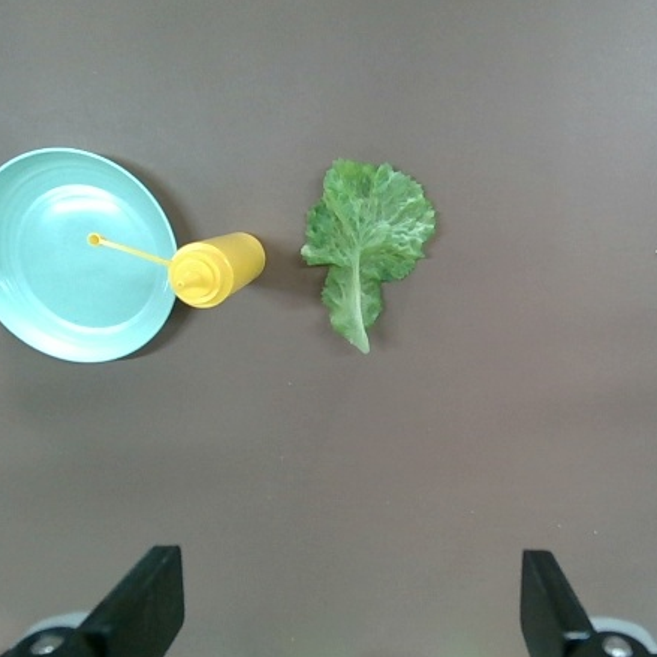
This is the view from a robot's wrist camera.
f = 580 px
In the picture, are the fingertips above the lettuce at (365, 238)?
no
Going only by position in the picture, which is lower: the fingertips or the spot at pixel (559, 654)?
the spot at pixel (559, 654)
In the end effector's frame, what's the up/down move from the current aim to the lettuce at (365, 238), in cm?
up: 12.1 cm
